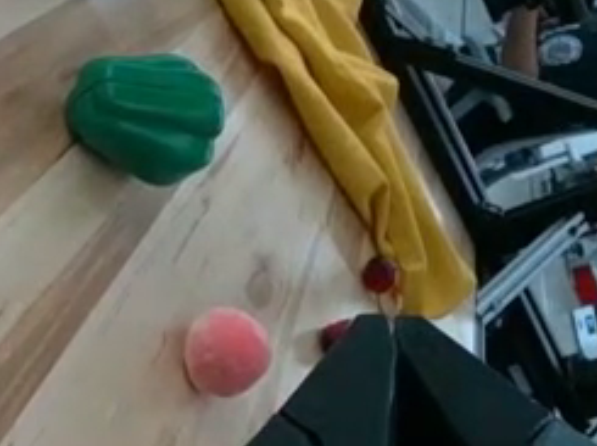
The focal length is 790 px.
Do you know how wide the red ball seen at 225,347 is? I'd estimate 32 mm.
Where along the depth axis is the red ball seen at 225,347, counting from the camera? About 302 mm from the camera.
